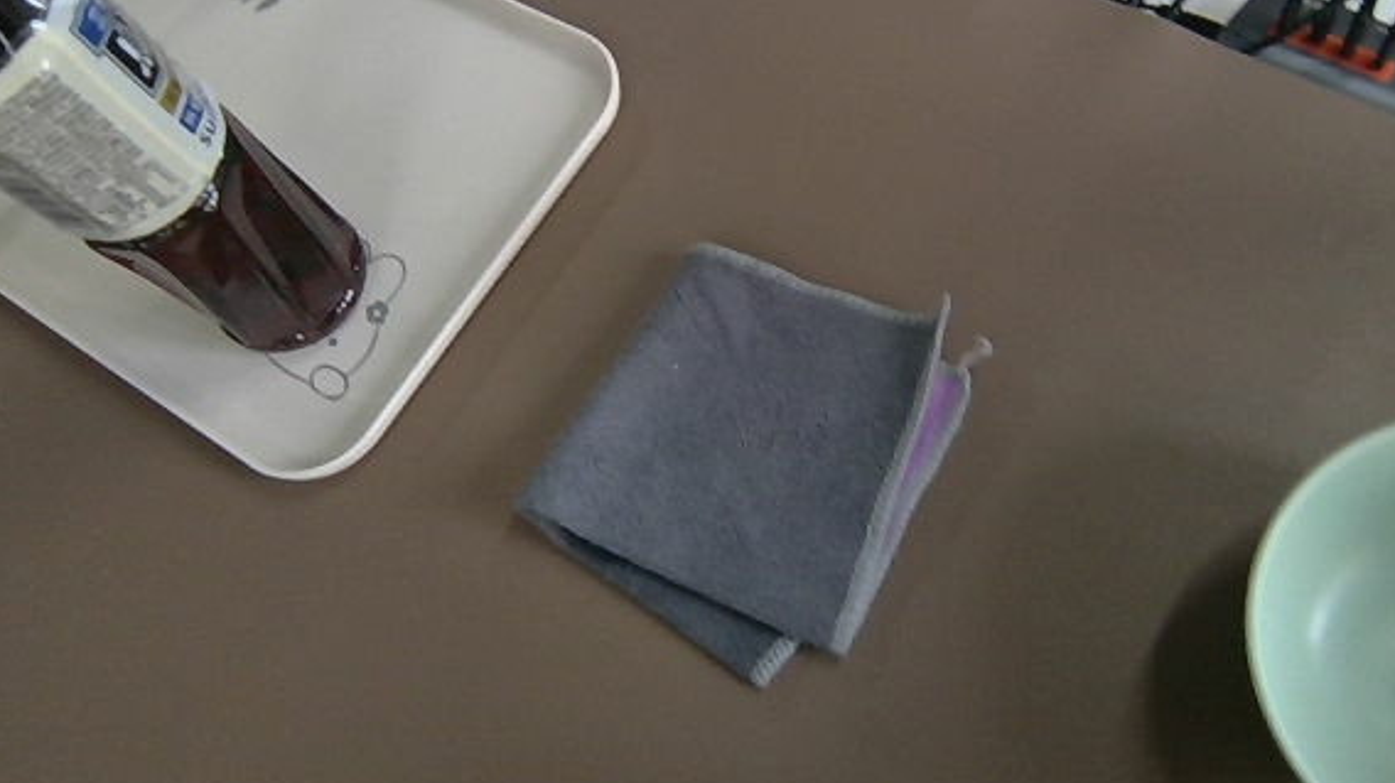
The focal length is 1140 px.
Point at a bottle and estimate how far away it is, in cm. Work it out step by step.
Pixel: (114, 141)
Endpoints: (73, 235), (208, 88)
Size in the image = √((208 - 73)² + (235 - 88)²) = 200 px
Physical size ≈ 6.5 cm
Distance from the camera = focal length · physical size / size in the image = 1140 · 6.5 / 200 = 37.0 cm
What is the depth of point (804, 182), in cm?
46.4
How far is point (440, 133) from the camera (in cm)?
50.1
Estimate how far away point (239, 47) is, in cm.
54.0
